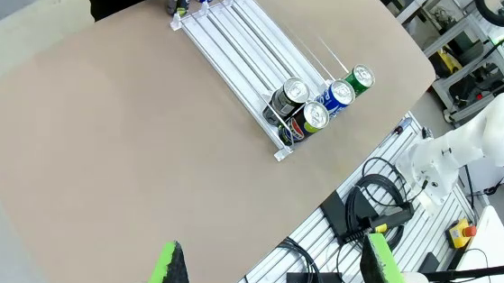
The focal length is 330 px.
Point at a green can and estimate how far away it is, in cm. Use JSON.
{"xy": [361, 78], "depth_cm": 61.0}
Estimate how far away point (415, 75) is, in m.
0.907
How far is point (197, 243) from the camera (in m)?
0.556
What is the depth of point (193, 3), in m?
0.706
